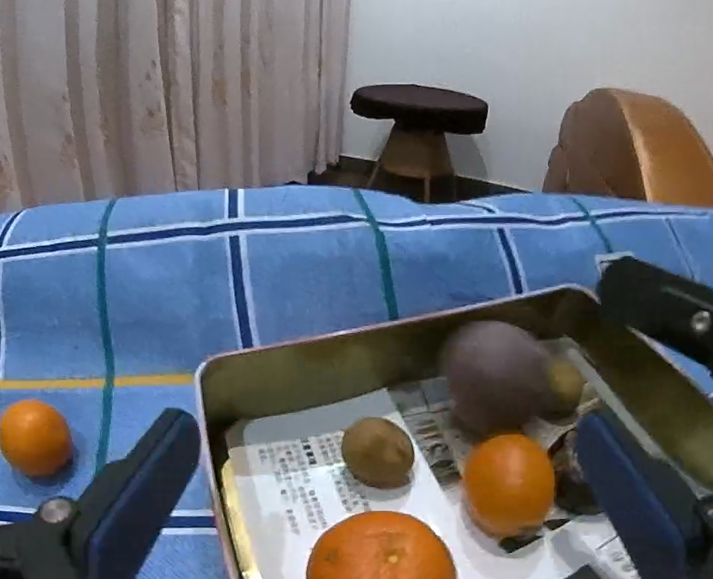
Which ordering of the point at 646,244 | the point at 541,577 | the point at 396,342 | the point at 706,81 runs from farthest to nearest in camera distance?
1. the point at 706,81
2. the point at 646,244
3. the point at 396,342
4. the point at 541,577

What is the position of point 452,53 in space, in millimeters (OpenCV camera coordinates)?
(482, -1225, 2085)

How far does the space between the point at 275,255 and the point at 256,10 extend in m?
1.637

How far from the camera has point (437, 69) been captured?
84.77 inches

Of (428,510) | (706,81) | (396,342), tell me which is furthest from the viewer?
(706,81)

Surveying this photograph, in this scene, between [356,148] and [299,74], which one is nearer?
[299,74]

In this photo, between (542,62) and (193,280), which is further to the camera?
(542,62)

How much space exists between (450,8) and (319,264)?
228.0cm

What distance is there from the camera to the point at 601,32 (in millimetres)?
1756

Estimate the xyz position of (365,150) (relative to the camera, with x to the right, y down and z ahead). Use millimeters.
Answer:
(42, -788, 2487)

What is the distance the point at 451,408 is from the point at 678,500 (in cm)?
14.9

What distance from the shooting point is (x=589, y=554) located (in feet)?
0.462

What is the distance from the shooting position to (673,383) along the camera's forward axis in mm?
171

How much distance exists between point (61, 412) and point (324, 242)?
16.6cm

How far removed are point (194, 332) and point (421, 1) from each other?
7.688 ft

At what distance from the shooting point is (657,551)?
0.196ft

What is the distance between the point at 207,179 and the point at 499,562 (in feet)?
5.050

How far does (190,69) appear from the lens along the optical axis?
1.196 metres

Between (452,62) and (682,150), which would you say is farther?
(452,62)

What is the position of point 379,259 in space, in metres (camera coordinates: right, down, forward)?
(0.012, -0.016, 0.239)

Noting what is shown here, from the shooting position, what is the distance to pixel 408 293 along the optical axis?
240mm

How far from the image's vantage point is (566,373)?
0.659 feet

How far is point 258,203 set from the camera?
0.248 metres
